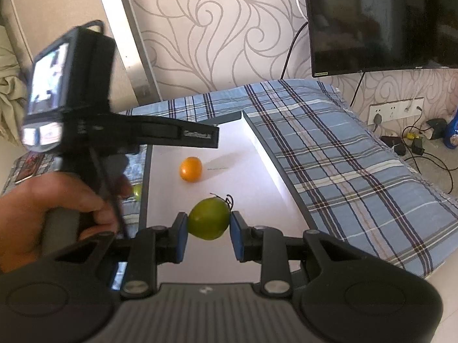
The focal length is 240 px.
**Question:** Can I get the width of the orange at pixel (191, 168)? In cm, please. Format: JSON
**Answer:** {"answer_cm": 3.4}

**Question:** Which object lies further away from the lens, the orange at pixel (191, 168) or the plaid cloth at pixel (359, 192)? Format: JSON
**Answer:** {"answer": "orange"}

